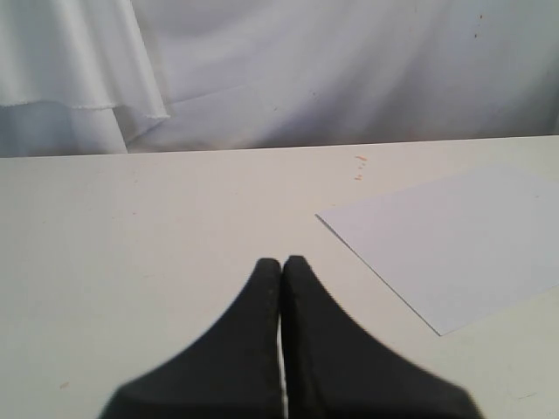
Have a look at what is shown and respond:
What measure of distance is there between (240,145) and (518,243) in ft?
1.686

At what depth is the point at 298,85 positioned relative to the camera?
76.0cm

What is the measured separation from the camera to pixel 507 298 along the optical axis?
36.9 cm

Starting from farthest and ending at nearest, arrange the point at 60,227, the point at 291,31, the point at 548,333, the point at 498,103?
the point at 498,103, the point at 291,31, the point at 60,227, the point at 548,333

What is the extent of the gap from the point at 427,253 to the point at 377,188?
0.462 ft

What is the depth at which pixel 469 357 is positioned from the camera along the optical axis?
319mm

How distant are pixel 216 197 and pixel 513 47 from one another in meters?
0.578

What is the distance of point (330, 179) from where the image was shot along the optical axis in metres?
0.584

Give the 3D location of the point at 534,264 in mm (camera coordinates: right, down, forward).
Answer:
(239, 69, 405)

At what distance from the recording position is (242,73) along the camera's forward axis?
754mm

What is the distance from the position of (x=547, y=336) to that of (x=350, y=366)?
337 millimetres

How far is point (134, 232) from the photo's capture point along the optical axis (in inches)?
19.80

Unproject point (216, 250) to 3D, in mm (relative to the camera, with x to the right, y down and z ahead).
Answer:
(-66, 65, 458)

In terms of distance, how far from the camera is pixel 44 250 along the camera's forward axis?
19.02 inches

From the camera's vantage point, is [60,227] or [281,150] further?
[281,150]

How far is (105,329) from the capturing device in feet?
1.217

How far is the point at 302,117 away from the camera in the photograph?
78.7cm

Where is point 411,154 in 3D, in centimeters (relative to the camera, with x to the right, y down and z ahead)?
(19.7, -5.2, 63.5)

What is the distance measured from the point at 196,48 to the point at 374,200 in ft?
1.367

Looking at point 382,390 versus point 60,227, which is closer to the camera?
point 382,390

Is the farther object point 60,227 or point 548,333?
point 60,227

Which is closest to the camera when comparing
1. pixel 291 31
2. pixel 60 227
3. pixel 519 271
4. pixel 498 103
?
pixel 519 271

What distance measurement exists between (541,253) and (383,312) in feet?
0.581
